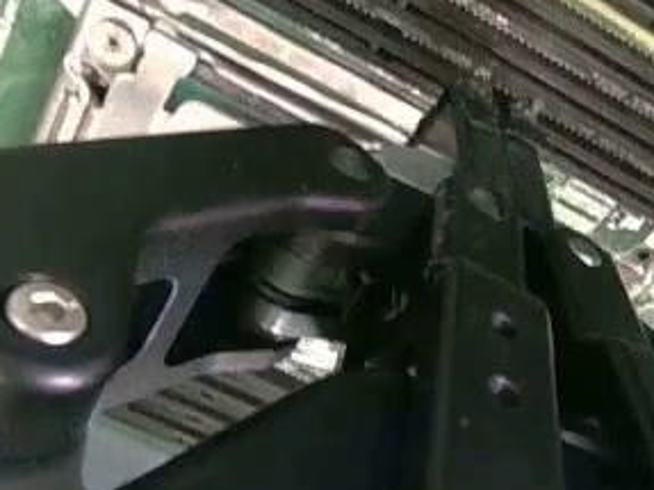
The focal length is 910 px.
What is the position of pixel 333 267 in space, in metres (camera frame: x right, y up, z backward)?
(0.001, -0.003, -0.109)

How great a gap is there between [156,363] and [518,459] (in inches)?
1.63

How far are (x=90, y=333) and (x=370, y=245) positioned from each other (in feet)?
0.146

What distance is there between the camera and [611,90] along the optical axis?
162 mm

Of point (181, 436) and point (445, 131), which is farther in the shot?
point (181, 436)

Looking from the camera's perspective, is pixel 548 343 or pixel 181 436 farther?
pixel 181 436

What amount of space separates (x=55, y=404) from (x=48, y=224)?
0.018 m

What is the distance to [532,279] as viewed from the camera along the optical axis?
0.117 m

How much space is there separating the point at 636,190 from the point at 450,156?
5.4 cm

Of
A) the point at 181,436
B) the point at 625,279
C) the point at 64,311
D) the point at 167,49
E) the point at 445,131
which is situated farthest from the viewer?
the point at 181,436

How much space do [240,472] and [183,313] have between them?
3.0 centimetres

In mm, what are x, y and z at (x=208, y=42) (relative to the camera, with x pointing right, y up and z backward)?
(-22, 37, -167)

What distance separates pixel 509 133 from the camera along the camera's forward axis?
0.144 m

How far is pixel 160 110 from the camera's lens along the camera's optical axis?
17.4cm

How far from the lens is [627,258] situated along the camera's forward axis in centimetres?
18.7

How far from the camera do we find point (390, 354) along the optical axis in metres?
0.098

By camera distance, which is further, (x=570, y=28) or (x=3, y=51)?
(x=3, y=51)

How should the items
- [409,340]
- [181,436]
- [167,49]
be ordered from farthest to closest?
[181,436], [167,49], [409,340]

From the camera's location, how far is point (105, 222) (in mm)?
84

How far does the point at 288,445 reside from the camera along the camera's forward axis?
76 mm

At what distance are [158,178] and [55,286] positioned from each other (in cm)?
2.0

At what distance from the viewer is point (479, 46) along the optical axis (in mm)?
159

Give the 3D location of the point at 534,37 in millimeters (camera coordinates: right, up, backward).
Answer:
(37, 37, -156)
